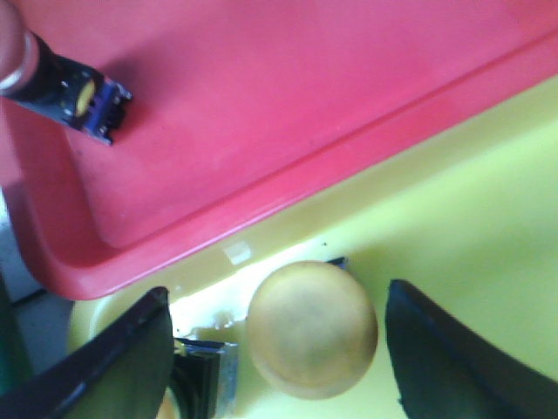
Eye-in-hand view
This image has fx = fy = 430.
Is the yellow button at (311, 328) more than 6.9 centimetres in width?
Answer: No.
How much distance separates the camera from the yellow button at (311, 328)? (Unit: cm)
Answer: 12.1 centimetres.
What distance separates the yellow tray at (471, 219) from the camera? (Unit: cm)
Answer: 18.8 centimetres.
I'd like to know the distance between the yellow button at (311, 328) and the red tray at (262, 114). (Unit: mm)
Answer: 123 millimetres.
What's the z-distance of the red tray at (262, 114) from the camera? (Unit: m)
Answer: 0.214 metres.
